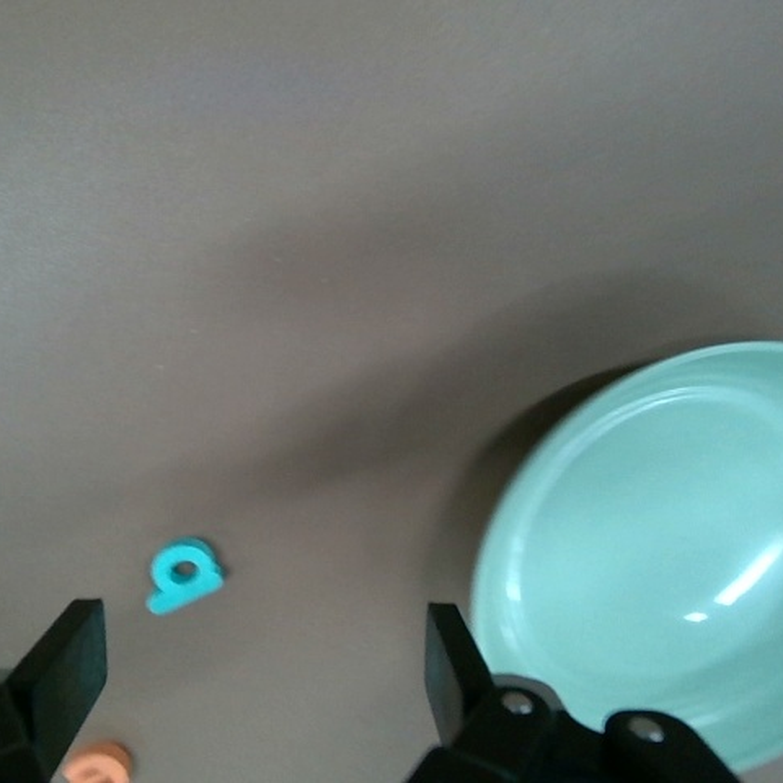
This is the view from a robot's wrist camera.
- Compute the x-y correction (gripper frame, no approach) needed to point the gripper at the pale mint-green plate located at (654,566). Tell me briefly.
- Move the gripper 16.1cm to the right and 2.8cm down.
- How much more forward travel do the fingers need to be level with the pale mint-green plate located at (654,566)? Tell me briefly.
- Approximately 10.6cm.
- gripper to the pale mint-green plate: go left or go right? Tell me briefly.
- Right, no doubt.
